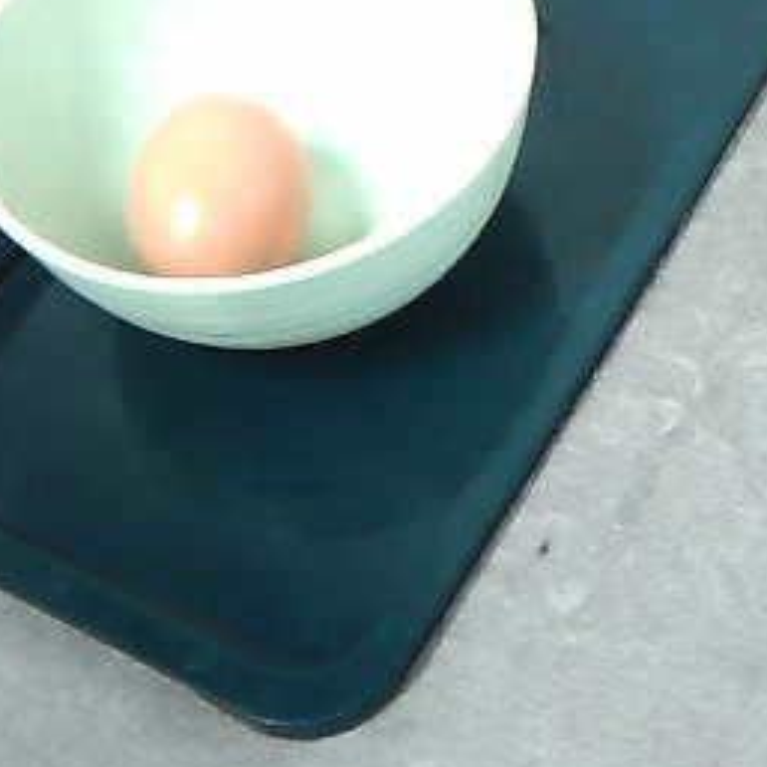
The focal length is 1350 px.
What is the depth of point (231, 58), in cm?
35.5
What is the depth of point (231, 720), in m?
0.300
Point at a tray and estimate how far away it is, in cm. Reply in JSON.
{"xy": [270, 523], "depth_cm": 31.7}
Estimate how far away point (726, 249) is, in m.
0.350
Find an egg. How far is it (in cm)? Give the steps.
Pixel: (216, 186)
Opposite edges: (129, 186), (308, 186)
Size in pixels = 308 - 129 = 179 px
Physical size ≈ 4.1 cm
Distance = focal length * physical size / size in pixels = 1350 * 4.1 / 179 = 30.9 cm
